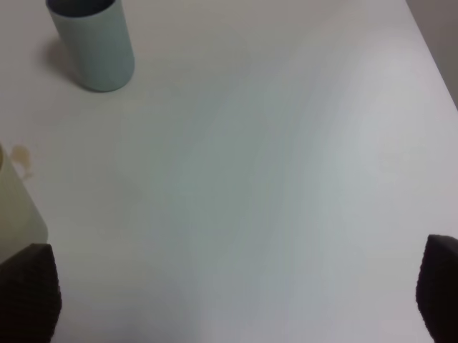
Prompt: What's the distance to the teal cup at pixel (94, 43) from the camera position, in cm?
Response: 40.5

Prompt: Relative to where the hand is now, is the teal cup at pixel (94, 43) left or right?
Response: left

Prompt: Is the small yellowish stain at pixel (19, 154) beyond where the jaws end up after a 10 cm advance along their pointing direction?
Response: Yes

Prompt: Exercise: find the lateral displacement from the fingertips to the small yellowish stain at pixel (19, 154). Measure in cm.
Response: left: 20.3

